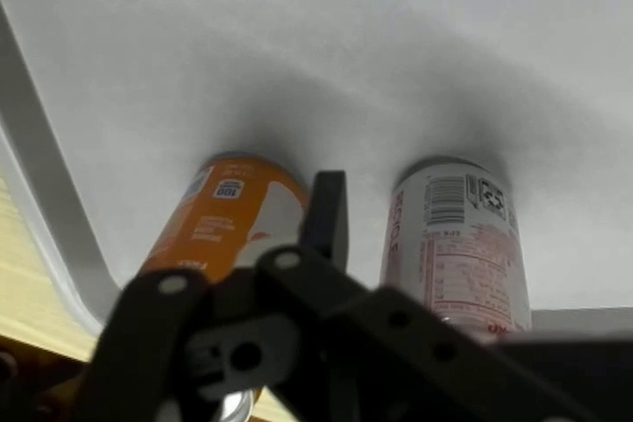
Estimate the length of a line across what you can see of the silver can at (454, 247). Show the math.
Physical size ≈ 5.3 cm
Opposite edges: (382, 259), (519, 238)
Size in pixels = √((519 − 382)² + (259 − 238)²) = 139 px
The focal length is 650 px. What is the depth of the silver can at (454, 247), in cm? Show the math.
Depth = focal length × physical size / size in pixels = 650 × 5.3 / 139 = 24.8 cm
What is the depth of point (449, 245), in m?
0.232
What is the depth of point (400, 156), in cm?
28.4
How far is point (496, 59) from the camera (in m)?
0.260
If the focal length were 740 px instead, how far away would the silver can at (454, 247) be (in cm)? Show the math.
Depth = focal length × physical size / size in pixels = 740 × 5.3 / 139 = 28.2 cm
